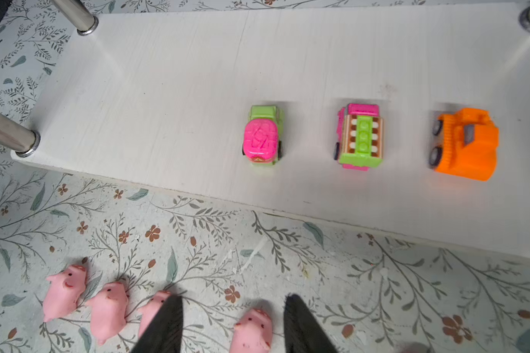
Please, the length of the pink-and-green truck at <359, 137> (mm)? around 43 millimeters
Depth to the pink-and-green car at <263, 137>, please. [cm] around 18.4 centimeters
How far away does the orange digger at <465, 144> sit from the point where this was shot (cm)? around 15.9 centimeters
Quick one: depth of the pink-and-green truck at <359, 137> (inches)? around 6.6 inches
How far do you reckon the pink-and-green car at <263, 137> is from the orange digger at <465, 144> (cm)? around 12.5 centimeters
